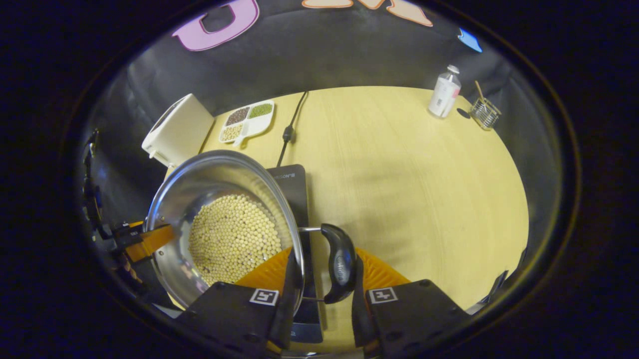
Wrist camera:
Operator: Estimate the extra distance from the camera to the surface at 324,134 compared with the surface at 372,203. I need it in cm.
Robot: 7.9
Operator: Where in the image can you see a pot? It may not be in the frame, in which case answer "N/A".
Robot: 209,174
